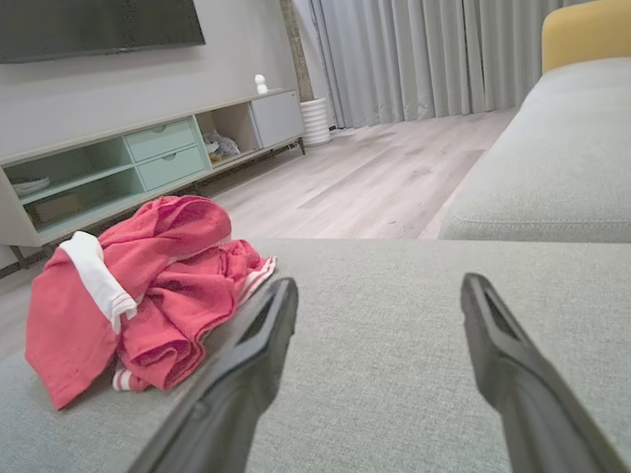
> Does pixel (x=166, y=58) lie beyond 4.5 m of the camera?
No
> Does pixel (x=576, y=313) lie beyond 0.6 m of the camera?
No
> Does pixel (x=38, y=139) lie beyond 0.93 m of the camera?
Yes
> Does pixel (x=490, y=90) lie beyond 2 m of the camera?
Yes
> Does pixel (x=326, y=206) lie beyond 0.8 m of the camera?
Yes
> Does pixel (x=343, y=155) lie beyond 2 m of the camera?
Yes
